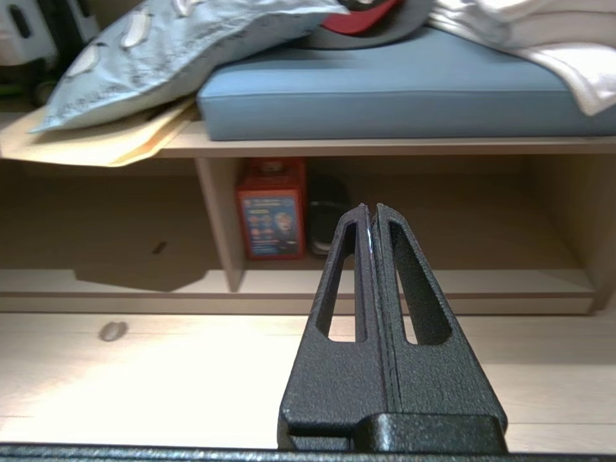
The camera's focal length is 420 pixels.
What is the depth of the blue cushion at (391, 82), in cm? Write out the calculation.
Actual span: about 57.2 cm
Opposite edges: (204, 85), (562, 81)
Span in pixels = sqrt((562 - 204)^2 + (85 - 81)^2) = 358 px
Distance = focal length * actual span / span in pixels = 420 * 57.2 / 358 = 67.1 cm
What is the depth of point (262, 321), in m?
0.945
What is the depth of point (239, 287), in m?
0.924
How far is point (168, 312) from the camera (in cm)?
95.8
